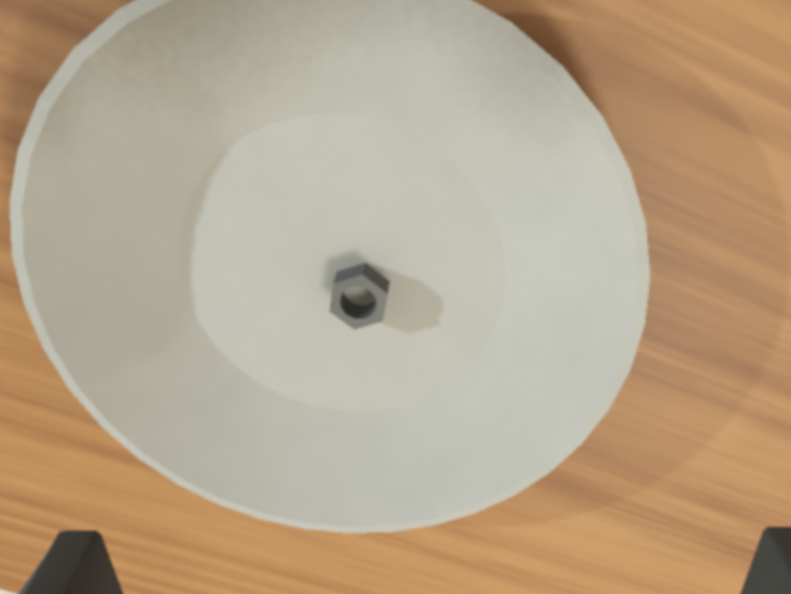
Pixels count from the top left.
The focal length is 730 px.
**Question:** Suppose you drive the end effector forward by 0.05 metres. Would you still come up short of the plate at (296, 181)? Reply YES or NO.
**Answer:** YES

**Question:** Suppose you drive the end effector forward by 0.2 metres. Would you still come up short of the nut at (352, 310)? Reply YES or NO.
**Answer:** NO

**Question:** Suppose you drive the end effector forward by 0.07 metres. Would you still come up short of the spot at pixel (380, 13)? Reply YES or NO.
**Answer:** YES

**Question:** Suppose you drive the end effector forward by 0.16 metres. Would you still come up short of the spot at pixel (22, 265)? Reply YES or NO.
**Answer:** NO

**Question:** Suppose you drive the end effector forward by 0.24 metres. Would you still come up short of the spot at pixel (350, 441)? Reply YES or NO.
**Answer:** NO

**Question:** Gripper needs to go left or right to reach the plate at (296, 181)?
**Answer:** Left

